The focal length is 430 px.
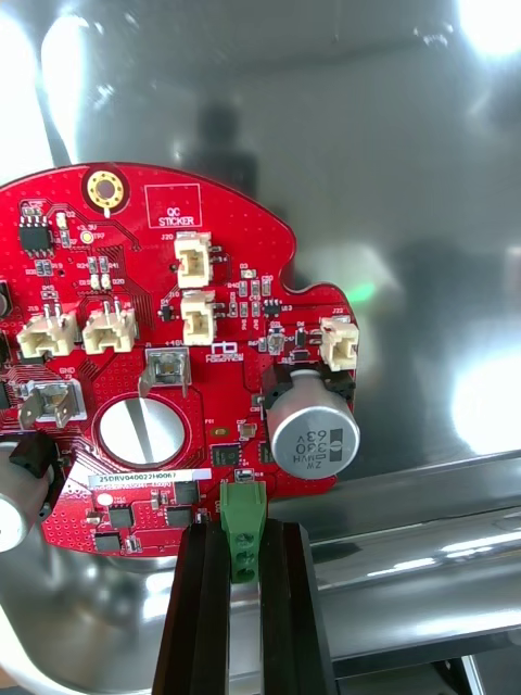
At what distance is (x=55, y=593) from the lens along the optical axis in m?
0.142

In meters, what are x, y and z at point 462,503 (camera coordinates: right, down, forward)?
(0.079, 0.062, 0.158)

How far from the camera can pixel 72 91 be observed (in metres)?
0.101

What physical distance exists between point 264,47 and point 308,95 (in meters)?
0.015

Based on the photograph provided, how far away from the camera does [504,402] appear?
5.61 inches

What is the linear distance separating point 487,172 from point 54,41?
114 millimetres

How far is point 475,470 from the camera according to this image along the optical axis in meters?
0.153

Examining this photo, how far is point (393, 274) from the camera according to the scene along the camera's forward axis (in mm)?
123

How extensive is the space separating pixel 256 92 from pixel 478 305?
0.088 metres

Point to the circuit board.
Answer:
(163, 337)

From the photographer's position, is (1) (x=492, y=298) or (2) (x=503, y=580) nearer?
(1) (x=492, y=298)

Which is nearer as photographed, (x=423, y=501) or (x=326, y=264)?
(x=326, y=264)

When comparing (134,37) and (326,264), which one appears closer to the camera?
(134,37)

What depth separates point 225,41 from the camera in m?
0.100

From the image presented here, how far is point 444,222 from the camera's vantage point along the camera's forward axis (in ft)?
0.391

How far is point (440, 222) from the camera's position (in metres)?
0.119

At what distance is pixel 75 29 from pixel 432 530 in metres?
0.189

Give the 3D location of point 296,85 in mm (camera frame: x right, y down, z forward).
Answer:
(12, -62, 104)
